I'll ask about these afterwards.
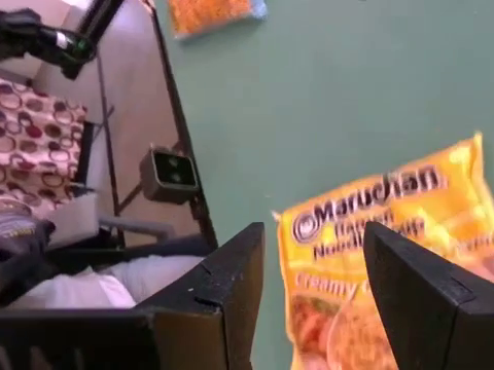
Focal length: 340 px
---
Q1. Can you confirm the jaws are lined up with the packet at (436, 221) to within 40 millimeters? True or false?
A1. False

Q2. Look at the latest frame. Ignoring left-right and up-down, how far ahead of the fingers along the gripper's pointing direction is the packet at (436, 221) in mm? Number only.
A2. 71

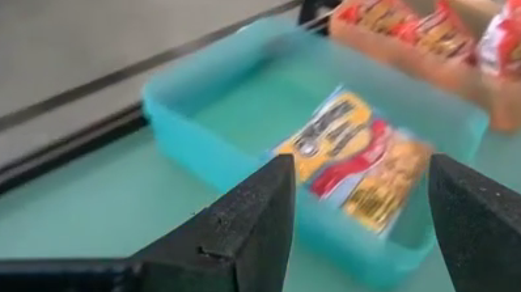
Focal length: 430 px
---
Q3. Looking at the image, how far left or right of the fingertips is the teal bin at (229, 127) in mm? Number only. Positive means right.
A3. -103

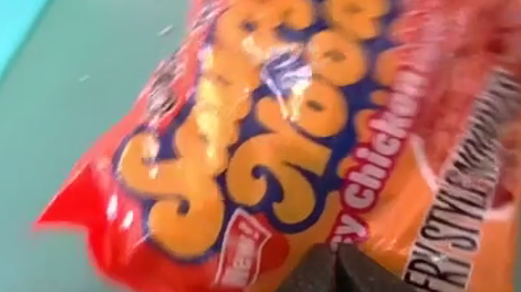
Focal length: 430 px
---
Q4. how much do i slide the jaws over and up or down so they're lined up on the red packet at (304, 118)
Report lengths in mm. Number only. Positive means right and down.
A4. (-8, -36)

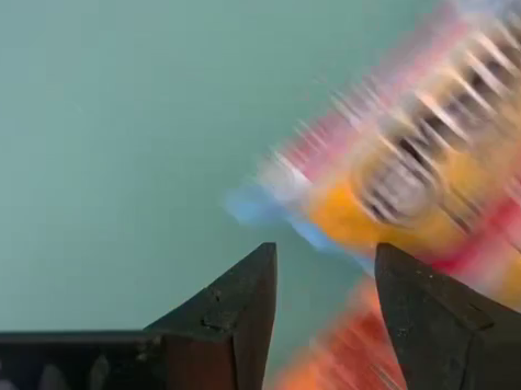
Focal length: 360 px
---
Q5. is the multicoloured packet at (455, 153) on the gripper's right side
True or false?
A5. True

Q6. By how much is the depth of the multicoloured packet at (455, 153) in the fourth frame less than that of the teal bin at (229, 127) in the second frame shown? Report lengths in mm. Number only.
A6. 309

